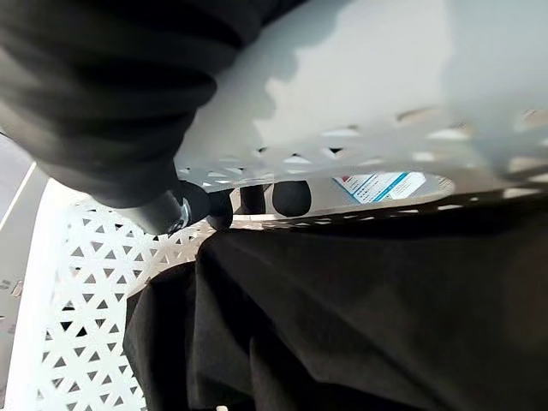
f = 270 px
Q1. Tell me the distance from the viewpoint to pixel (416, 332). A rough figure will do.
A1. About 3 inches from the camera.

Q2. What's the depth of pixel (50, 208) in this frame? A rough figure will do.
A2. Maybe 5 inches.

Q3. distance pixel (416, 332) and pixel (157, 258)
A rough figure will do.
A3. Best guess: 6 inches.

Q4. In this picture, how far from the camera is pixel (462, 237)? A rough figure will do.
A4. 3 inches.

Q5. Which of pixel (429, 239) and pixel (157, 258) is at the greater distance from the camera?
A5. Farther: pixel (157, 258)

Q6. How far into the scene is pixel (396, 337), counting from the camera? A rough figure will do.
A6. Estimated at 3 inches.

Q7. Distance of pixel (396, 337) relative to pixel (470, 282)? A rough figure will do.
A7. It's about 1 inch.

